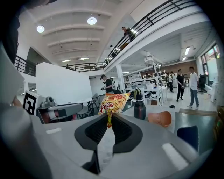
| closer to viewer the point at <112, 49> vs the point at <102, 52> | The point at <112, 49>. |
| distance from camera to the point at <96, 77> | 5.45 m. |
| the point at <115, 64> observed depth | 3.18 m. |
